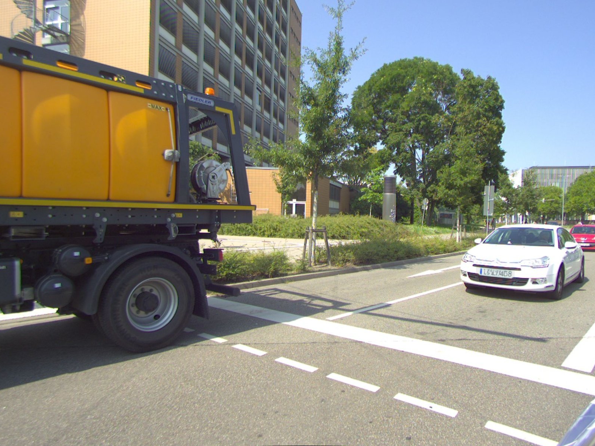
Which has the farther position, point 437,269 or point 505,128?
point 505,128

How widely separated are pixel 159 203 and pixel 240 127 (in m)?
1.60

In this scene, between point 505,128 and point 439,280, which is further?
point 505,128

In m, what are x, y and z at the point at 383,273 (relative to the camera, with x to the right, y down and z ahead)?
(2.47, 1.37, 10.44)

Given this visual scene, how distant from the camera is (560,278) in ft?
22.9

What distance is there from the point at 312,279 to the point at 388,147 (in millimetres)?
39210

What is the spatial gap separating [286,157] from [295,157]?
27 centimetres

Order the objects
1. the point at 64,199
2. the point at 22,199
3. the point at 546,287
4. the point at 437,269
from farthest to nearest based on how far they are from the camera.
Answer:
the point at 437,269
the point at 546,287
the point at 64,199
the point at 22,199

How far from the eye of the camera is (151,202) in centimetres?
426

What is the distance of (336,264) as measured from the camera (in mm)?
11254

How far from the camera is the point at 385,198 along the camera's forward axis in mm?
26028

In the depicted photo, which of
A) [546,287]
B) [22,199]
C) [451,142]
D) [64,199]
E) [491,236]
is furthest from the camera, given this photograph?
[451,142]

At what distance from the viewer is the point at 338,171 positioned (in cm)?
1058

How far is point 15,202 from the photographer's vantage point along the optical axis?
134 inches

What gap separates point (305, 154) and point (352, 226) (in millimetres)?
13316

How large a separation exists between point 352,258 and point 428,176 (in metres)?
38.5

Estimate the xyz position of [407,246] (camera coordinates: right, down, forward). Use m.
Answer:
(4.18, 0.85, 13.89)

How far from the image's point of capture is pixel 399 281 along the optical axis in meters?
9.00

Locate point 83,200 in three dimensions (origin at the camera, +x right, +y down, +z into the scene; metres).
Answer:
(-2.16, -0.22, 3.79)

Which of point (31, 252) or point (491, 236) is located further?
point (491, 236)

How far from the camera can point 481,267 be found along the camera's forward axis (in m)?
7.36

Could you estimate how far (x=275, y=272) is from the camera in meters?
9.27

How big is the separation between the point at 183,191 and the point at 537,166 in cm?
4006
